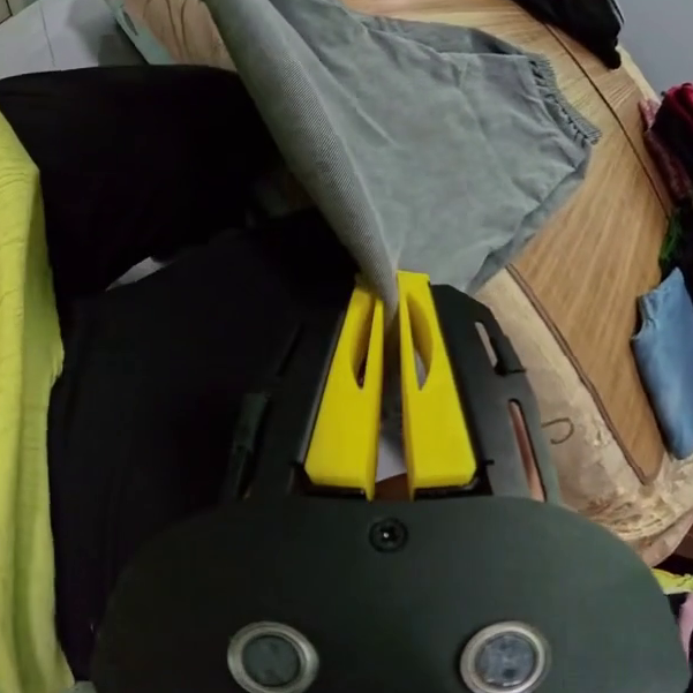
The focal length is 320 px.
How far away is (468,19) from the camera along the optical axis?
1.134 feet

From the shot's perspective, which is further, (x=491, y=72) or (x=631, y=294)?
(x=631, y=294)

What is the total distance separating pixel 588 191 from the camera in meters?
0.401

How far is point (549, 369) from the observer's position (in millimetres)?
337

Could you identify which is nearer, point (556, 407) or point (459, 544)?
point (459, 544)

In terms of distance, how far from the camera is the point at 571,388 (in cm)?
34.7

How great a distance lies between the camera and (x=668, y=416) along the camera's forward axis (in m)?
0.409

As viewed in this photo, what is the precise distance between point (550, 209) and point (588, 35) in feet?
2.684

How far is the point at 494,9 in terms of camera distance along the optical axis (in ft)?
1.229

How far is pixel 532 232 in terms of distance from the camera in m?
0.325

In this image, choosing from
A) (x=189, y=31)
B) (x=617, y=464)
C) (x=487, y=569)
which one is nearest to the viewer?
(x=487, y=569)

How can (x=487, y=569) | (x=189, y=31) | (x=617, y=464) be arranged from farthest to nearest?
(x=617, y=464), (x=189, y=31), (x=487, y=569)

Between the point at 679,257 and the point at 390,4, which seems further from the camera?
the point at 679,257

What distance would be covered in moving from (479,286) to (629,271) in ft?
1.322

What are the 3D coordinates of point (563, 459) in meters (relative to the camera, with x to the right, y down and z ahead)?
(0.302, 0.176, 0.385)

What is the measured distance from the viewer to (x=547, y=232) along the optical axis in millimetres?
349

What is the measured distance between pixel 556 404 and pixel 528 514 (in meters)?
0.382

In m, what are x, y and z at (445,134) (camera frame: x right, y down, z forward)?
(0.103, -0.227, 0.284)

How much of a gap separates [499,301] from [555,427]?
0.198 m

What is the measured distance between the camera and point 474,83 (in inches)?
11.70

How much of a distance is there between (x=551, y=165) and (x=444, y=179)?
20.2cm

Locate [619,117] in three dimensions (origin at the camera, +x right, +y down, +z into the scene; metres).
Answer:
(0.715, -0.582, 0.495)

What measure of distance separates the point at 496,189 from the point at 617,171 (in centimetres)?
46.8
